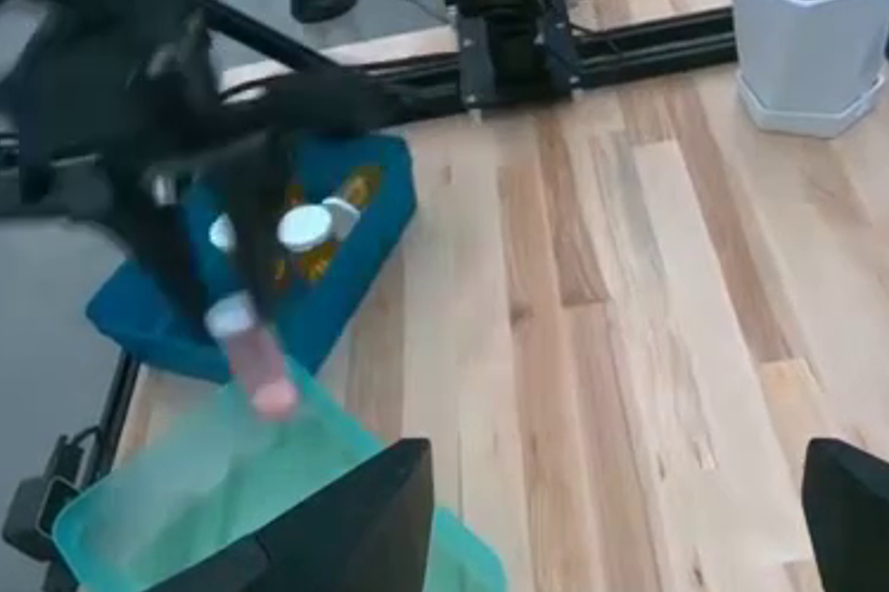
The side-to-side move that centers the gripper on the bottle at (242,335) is 15 centimeters to the left.
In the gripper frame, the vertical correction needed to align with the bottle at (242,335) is 8 centimeters down.
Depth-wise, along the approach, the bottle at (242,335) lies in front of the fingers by 24 centimeters.
